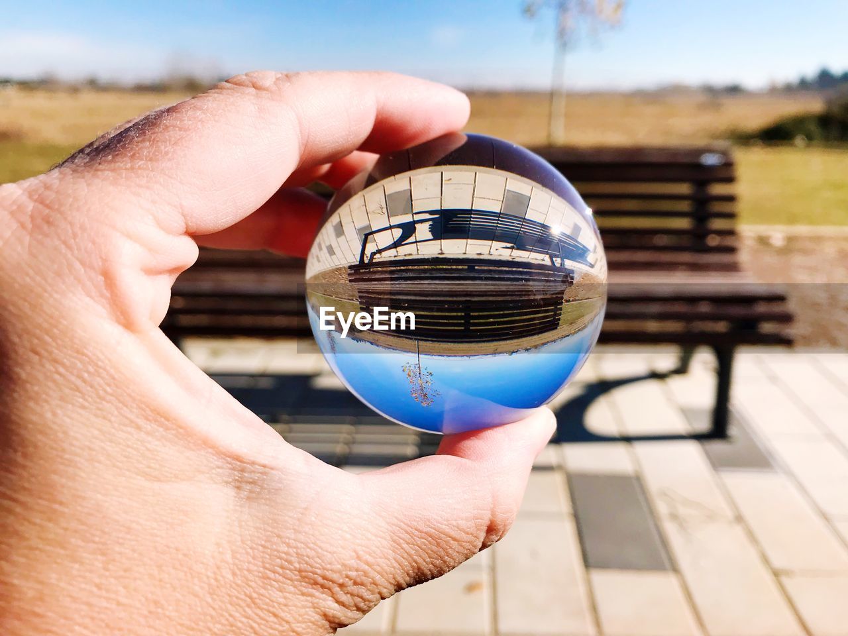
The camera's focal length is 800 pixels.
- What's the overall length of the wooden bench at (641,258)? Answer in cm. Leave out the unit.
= 170.0
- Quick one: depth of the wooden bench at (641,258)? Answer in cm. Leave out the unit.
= 232.4
